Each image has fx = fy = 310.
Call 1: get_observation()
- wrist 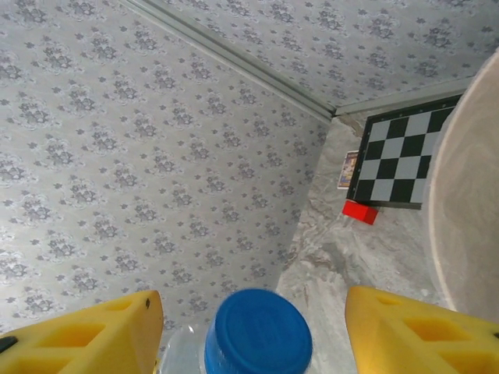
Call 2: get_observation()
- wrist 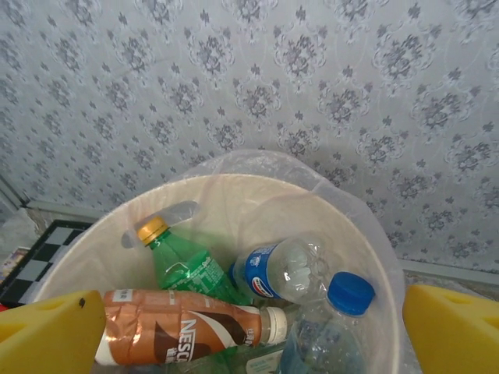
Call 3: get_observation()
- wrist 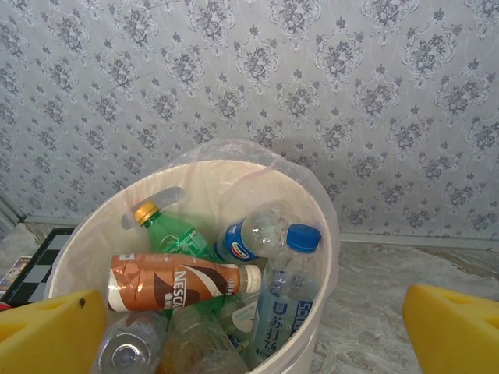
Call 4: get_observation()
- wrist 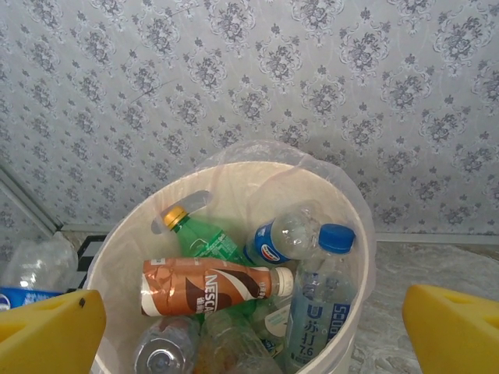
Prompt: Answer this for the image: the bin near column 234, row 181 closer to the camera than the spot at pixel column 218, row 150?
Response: yes

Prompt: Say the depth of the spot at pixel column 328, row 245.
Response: about 28.9 centimetres

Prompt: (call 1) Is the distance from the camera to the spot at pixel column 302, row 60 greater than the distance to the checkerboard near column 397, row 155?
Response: yes

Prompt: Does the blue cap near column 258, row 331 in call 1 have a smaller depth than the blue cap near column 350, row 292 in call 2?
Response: yes

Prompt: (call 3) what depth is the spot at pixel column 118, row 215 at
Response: about 35.7 centimetres

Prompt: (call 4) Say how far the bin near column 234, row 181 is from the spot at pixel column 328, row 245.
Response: about 15.1 centimetres

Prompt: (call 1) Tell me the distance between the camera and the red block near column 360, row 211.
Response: about 57.7 centimetres

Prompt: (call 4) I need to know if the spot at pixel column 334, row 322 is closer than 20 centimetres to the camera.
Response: no

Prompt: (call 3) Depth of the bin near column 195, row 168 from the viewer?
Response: about 38.3 centimetres

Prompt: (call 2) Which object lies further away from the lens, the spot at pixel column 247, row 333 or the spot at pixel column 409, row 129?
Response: the spot at pixel column 409, row 129

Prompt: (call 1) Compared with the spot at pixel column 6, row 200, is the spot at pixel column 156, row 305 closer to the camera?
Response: yes

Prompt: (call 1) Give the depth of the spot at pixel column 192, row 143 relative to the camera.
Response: about 70.8 centimetres

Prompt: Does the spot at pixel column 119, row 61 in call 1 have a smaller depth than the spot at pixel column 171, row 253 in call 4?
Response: no

